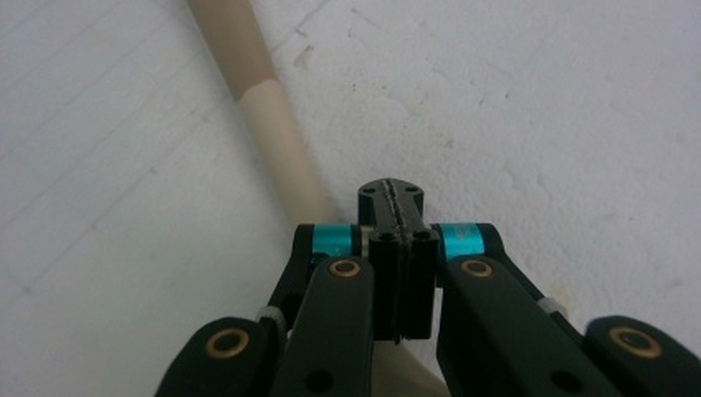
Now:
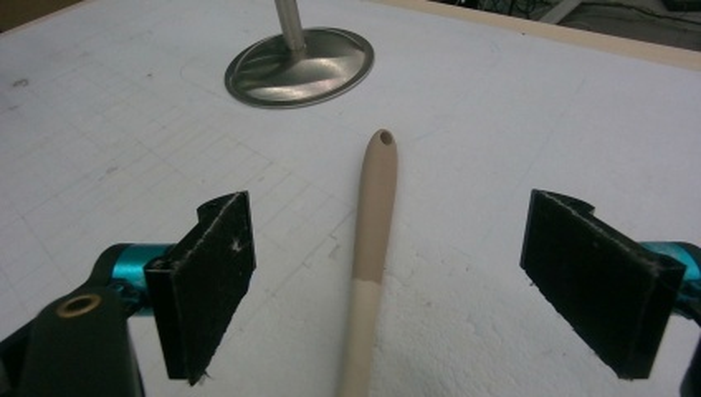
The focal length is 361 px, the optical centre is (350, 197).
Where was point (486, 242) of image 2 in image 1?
[538, 58]
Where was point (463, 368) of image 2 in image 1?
hidden
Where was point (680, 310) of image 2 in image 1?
on the gripper
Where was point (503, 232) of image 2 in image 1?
[562, 45]
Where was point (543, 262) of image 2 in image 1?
on the gripper
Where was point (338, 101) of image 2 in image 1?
out of view
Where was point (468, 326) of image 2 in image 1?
[505, 177]
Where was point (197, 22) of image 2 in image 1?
out of view
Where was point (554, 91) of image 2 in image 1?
out of view
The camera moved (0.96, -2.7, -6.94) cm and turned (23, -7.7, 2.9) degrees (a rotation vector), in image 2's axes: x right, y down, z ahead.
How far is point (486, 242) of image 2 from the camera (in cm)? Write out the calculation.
Same point in image 1: (538, 58)
Lens distortion: small
Without the rotation = (538, 58) rotated by (-23, 7.7, -2.9) degrees = (584, 194)
Shift in x = 584 - 486 = 98 px
Pixels from centre = 584 - 350 = 234 px
Depth = (focal length * move right - pixels from centre * move ahead) / shift = (361 * 0.96 - 234 * (-6.94)) / 98 = (346.56 - (-1623.96)) / 98 = 1970.52 / 98 = 20.1 cm
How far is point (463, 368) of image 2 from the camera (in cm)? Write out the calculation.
Same point in image 1: hidden, so can't triangulate
Depth: about 16.3 cm
